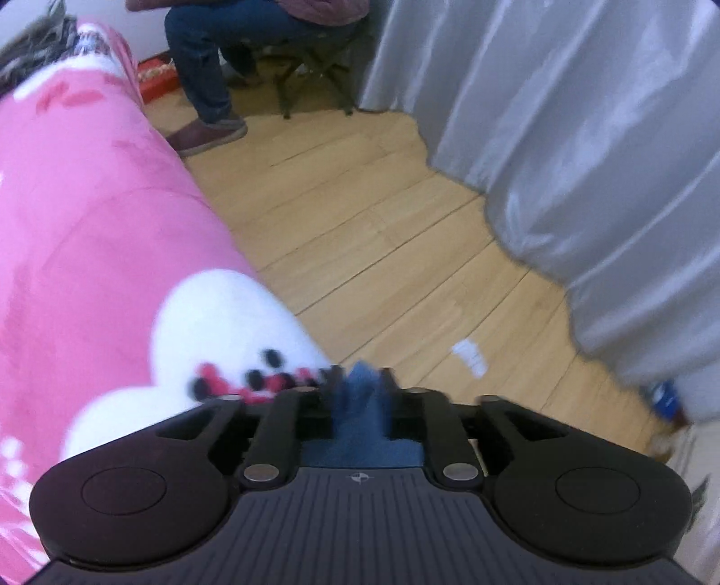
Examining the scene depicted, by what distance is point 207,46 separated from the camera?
63.1cm

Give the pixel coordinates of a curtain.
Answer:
(563, 134)

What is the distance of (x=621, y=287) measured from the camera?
68.9 centimetres

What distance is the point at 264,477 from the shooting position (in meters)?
0.062

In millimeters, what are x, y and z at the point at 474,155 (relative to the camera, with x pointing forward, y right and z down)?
(911, 339, -437)

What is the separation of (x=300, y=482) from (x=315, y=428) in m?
0.033

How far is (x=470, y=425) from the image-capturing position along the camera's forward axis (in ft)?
0.298

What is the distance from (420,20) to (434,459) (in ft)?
3.750

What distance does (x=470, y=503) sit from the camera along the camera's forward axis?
0.181ft

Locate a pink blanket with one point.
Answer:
(98, 252)

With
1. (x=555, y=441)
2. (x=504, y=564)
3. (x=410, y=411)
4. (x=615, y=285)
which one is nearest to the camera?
(x=504, y=564)

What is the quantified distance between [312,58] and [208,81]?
436mm

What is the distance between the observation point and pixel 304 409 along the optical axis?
0.096m

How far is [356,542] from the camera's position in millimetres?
46

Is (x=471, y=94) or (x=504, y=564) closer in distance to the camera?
(x=504, y=564)

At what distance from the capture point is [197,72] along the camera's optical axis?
68.6 cm

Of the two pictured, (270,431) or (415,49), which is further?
(415,49)

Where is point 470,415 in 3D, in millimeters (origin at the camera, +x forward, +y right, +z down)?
(92, 32, 34)

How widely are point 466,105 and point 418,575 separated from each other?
100.7cm
